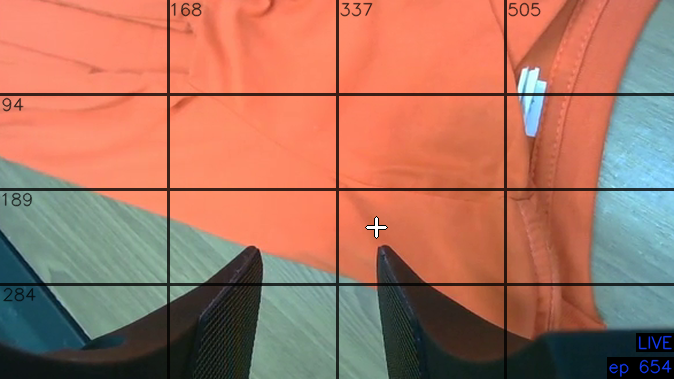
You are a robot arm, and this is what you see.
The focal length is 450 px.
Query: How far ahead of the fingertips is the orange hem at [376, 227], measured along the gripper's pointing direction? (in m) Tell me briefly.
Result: Roughly 0.059 m.
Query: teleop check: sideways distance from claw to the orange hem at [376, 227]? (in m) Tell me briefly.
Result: It's 0.028 m to the right.
